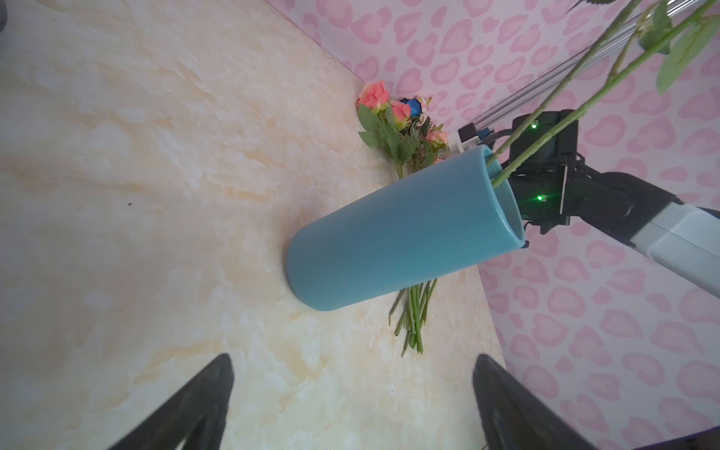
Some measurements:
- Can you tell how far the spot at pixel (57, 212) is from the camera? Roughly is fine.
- Roughly 17 cm.
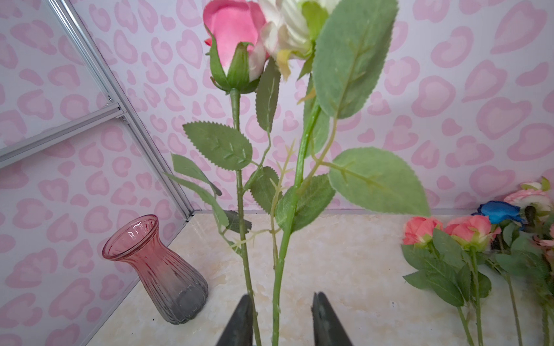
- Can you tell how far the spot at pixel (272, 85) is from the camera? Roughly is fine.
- Roughly 16 cm.
